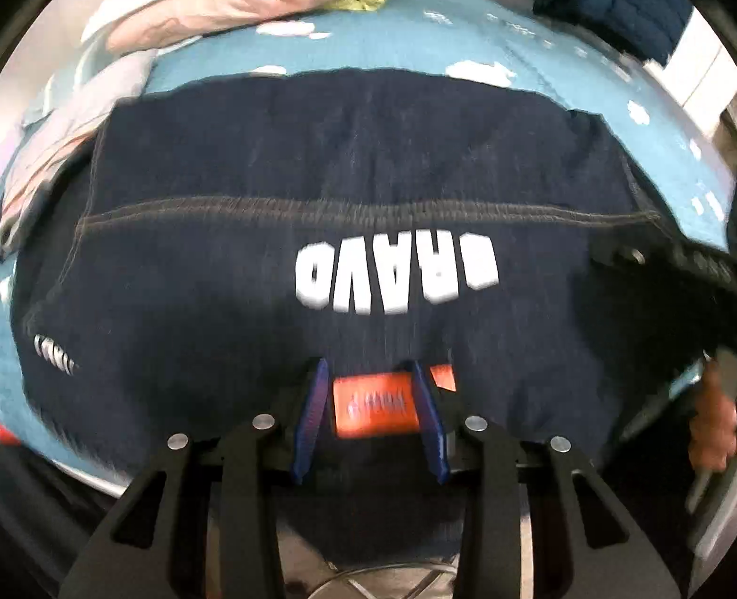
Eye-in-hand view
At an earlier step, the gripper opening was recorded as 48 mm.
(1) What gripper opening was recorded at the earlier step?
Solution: 48 mm
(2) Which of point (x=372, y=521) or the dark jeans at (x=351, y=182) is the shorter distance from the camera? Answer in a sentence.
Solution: It looks like point (x=372, y=521) is nearer.
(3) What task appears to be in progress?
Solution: The task appears to be handling a piece of clothing, possibly to fold it.
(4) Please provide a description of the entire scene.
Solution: A dark denim item with white lettering and an orange patch is spread over a blue surface with white markings. Two black gripper fingers extend from the bottom edge, and part of a hand and a dark device are visible at the right. Other fabrics in pale and pinkish tones lie near the upper left.
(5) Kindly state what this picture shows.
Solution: The picture shows a gripper positioned over a dark denim item laid out on a blue patterned covering.
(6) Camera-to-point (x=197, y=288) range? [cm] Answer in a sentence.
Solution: It's roughly 12.1 cm from the lens.
